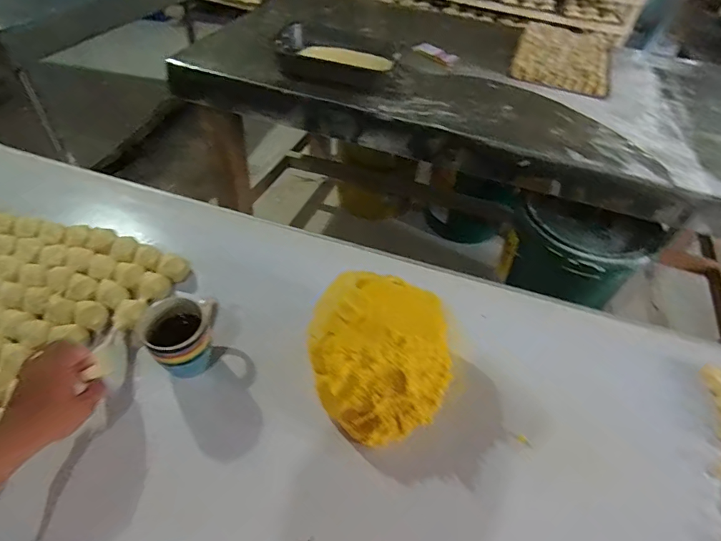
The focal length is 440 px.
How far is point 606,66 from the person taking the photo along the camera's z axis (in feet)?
4.989

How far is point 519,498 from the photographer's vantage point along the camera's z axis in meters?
0.586

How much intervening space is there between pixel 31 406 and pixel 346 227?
1893 millimetres

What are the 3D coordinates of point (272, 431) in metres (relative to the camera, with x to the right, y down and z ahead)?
(-0.122, 0.225, 0.609)

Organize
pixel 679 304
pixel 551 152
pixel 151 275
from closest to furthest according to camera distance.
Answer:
1. pixel 151 275
2. pixel 551 152
3. pixel 679 304

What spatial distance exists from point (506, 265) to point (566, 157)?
0.441 metres

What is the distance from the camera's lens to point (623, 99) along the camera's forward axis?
4.562ft

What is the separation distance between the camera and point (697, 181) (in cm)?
113.5

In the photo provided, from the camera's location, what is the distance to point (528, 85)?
142.8 centimetres

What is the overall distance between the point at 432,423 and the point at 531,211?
3.255 ft

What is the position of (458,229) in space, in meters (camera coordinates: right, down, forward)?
(0.491, -0.206, 2.174)

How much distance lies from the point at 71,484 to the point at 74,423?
9.5 centimetres

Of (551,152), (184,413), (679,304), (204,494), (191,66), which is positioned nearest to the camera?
(204,494)

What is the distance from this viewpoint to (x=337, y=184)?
88.54 inches

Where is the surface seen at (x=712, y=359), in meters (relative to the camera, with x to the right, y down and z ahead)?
(0.612, 0.155, 0.742)

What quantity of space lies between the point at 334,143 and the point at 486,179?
2.399 feet

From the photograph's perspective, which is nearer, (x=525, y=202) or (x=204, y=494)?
(x=204, y=494)

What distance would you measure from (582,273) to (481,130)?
1.662 feet

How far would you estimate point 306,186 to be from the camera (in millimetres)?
2176

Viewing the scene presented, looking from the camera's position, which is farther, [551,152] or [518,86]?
[518,86]

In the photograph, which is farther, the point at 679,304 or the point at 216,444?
the point at 679,304

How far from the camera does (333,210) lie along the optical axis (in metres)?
2.286

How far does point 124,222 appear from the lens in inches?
35.16
